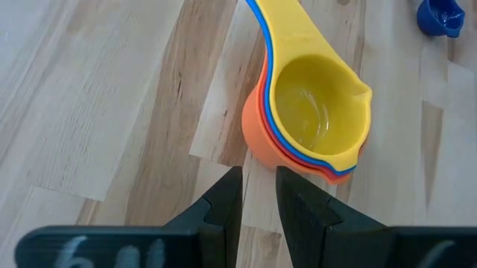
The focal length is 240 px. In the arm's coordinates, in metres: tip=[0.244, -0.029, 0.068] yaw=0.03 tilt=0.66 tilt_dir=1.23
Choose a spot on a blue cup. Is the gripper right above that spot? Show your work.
Blue cup: pixel (441, 14)
Going straight down, the gripper lands at: (225, 187)
Error right in the picture ~ 0.253 m
Error up in the picture ~ 0.201 m
Picture right, in the arm's axes = (cos(yaw), sin(yaw)) = (cos(0.03), sin(0.03)) = (1.000, 0.030)
Picture up, in the arm's axes = (-sin(yaw), cos(yaw)) = (-0.030, 1.000)
Move = error right * picture right + error up * picture up = 0.253 * (1.000, 0.030) + 0.201 * (-0.030, 1.000) = (0.247, 0.209) m
New position = tip + move = (0.244, -0.029) + (0.247, 0.209) = (0.491, 0.180) m
Distance to move = sqrt(0.247**2 + 0.209**2) = 0.324 m
Lined up (within 0.02 m)? 0.324 >= 0.02, so no
